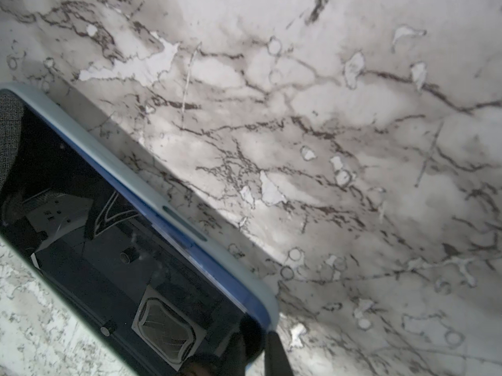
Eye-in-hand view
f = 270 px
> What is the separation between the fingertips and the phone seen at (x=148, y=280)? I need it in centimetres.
approximately 5.6 cm
